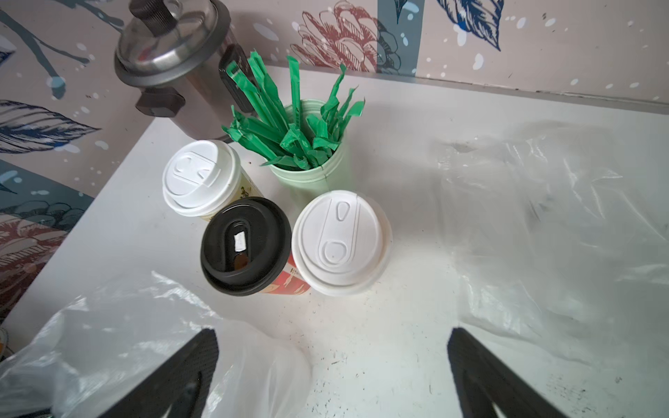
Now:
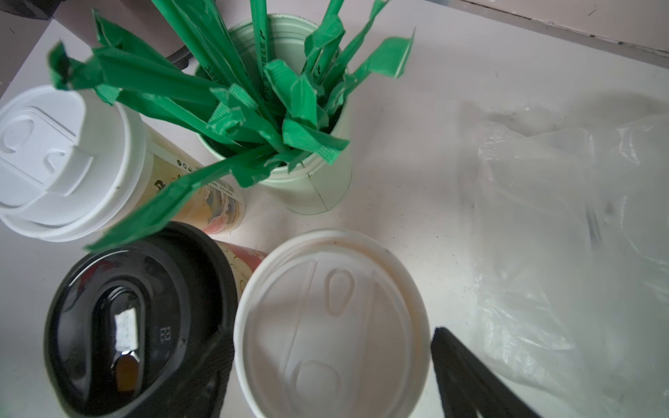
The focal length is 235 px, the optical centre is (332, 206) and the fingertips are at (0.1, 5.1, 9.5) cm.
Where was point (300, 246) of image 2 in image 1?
[323, 195]
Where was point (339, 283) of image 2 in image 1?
[342, 207]
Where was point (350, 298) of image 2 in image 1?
[348, 212]
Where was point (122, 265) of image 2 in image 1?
[237, 212]
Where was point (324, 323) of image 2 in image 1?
[336, 224]
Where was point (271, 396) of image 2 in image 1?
[311, 260]
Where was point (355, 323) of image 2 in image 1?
[351, 222]
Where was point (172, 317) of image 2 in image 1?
[263, 231]
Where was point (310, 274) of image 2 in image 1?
[328, 204]
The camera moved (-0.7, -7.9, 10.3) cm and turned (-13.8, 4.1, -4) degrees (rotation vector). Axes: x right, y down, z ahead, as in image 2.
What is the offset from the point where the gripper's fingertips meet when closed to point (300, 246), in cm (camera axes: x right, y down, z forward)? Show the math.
In image 1: (323, 195)
Lens distortion: small
Without the rotation = (323, 195) rotated by (13.8, -4.1, 4) degrees = (308, 135)
Parallax in y = 135 - 246 = -111 px
Pixels from centre = 135 - 206 = -71 px
Depth = (focal length × move down - pixels from centre × move ahead) / parallax = (235 × (-7.9) - (-71) × 10.3) / (-111) = (-1856.5 - (-731.3)) / (-111) = -1125.2 / (-111) = 10.1 cm
Right of the camera = (x - centre x) × depth / focal length = (300 - 332) × 10.1 / 235 = -1.4 cm
Down from the camera = (y - centre y) × depth / focal length = (246 - 206) × 10.1 / 235 = 1.7 cm
From the fingertips = (right, down, depth) - fingertips = (-1.4, 1.7, 10.1) - (0.1, 5.1, 9.5) = (-1.5, -3.4, 0.6) cm
Between the fingers? no
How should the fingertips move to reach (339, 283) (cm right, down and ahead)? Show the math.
In image 1: (342, 207)
Lens distortion: small
Without the rotation = (342, 207) rotated by (13.8, -4.1, 4) degrees = (327, 150)
Parallax in y = 150 - 283 = -133 px
Pixels from centre = 150 - 206 = -56 px
Depth = (focal length × move down - pixels from centre × move ahead) / parallax = (235 × (-7.9) - (-56) × 10.3) / (-133) = (-1856.5 - (-576.8)) / (-133) = -1279.7 / (-133) = 9.6 cm
Right of the camera ≈ 0.3 cm
Down from the camera ≈ 2.9 cm
From the fingertips = (right, down, depth) - fingertips = (0.3, 2.9, 9.6) - (0.1, 5.1, 9.5) = (0.2, -2.2, 0.1) cm
Between the fingers? no
